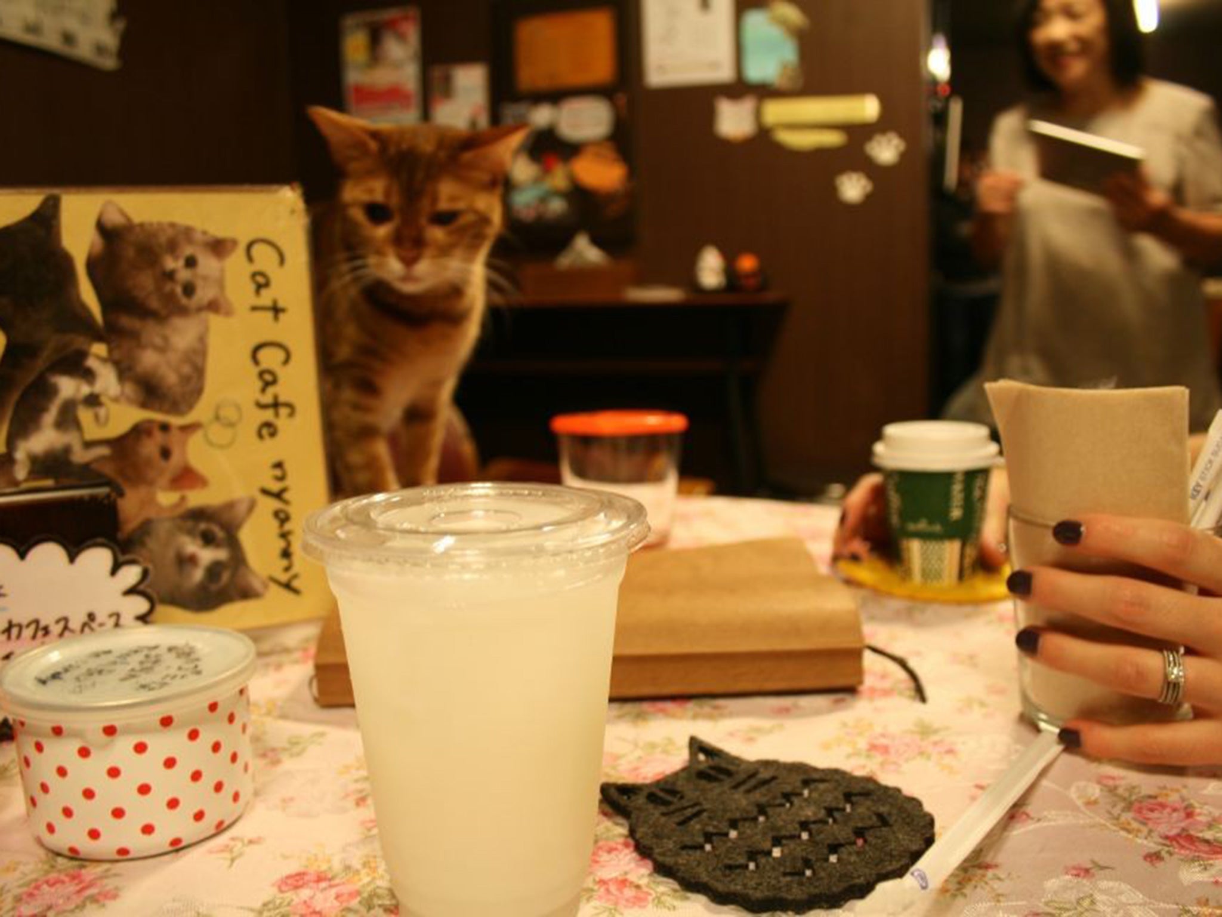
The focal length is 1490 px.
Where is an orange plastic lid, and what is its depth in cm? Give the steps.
Pixel: (619, 423)
Endpoints: (551, 424), (685, 422)
Apparent span = √((685 - 551)² + (424 - 422)²) = 134 px
True span ≈ 8.4 cm
Depth = focal length · true span / apparent span = 1490 · 8.4 / 134 = 93.4 cm
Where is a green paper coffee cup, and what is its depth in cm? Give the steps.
Pixel: (935, 495)
Endpoints: (934, 421), (938, 584)
Apparent span = √((938 - 934)² + (584 - 421)²) = 163 px
True span ≈ 9.4 cm
Depth = focal length · true span / apparent span = 1490 · 9.4 / 163 = 85.9 cm
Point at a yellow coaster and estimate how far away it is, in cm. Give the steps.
Pixel: (924, 591)
Endpoints: (836, 570), (1008, 593)
Apparent span = √((1008 - 836)² + (593 - 570)²) = 174 px
True span ≈ 10.1 cm
Depth = focal length · true span / apparent span = 1490 · 10.1 / 174 = 86.5 cm
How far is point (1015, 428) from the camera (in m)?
0.661
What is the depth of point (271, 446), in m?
0.794
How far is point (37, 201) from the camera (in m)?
0.734
